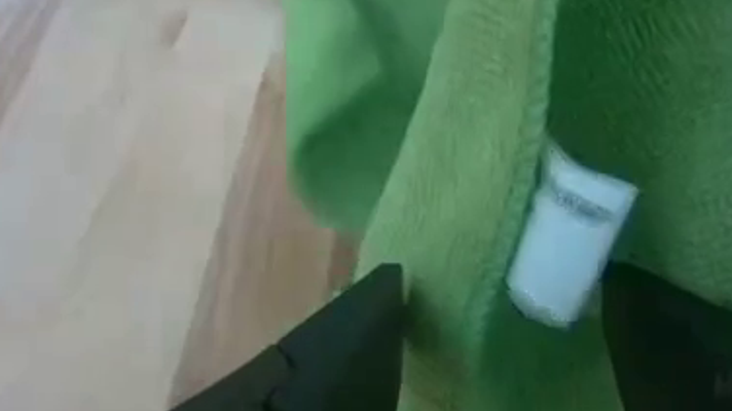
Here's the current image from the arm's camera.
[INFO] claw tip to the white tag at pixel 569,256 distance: 2.5 centimeters
